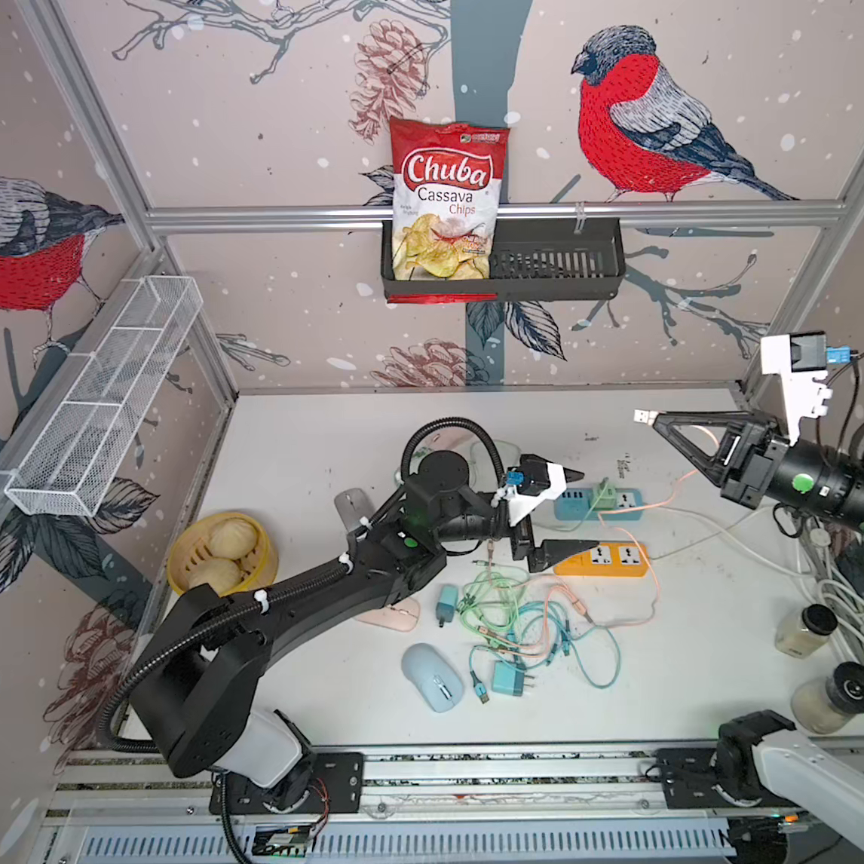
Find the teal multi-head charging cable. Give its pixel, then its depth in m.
(516, 647), 0.854 m
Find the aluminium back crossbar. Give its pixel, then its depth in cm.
(499, 211), 89.1 cm
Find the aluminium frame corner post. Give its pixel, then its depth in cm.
(65, 62), 75.6 cm
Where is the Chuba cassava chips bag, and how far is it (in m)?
(447, 179), 0.844 m
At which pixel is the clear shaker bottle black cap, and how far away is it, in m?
(803, 635), 0.812 m
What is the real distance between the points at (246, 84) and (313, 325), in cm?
44.4
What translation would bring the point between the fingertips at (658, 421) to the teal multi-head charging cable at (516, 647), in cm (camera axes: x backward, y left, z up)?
-34.2, 9.8, -34.3
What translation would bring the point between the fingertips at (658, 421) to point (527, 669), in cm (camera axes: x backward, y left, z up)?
-32.6, 8.4, -37.2
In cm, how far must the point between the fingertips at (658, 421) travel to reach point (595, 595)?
50.4
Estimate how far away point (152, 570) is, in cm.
98.7
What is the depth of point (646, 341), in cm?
120.1
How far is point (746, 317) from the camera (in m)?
1.142
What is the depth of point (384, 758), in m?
0.777
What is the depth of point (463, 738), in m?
0.810
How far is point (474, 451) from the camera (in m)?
1.113
